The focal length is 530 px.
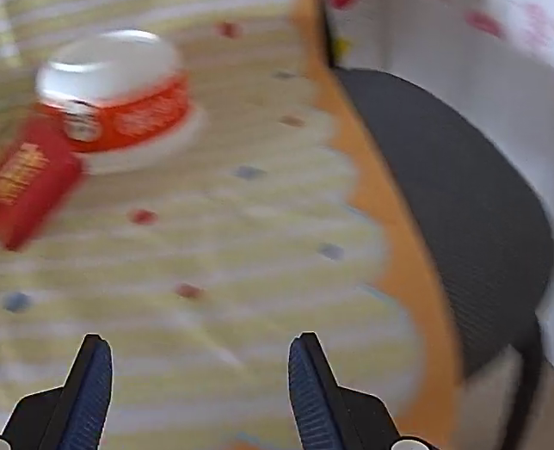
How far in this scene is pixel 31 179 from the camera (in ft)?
1.063

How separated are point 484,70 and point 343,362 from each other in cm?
59.5

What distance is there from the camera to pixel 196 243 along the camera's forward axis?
31.0 cm

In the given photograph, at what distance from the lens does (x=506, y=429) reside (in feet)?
1.045

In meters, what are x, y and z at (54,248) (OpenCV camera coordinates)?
(-0.140, 0.015, 0.315)

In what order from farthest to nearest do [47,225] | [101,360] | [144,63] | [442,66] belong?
[442,66], [144,63], [47,225], [101,360]

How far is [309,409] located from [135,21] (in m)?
0.454

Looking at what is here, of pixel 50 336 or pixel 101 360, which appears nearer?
pixel 101 360

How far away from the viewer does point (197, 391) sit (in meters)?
0.234

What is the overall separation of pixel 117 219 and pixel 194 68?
220 mm

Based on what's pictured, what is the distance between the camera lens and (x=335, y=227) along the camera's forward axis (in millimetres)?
304

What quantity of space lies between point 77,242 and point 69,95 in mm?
120

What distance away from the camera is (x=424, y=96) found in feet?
1.344

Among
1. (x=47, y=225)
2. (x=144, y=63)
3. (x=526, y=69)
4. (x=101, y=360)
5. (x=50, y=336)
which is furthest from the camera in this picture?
(x=526, y=69)

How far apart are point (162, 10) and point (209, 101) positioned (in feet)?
0.342

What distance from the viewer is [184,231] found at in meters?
0.320

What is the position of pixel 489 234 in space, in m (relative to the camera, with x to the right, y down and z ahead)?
(0.120, 0.005, 0.282)

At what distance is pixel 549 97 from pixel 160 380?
577 millimetres

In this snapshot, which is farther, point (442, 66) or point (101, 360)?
point (442, 66)

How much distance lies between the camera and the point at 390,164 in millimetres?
342

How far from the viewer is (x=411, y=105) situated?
401mm

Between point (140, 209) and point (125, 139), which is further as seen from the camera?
point (125, 139)

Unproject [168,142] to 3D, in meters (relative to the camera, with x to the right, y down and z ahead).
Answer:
(-0.083, -0.064, 0.400)
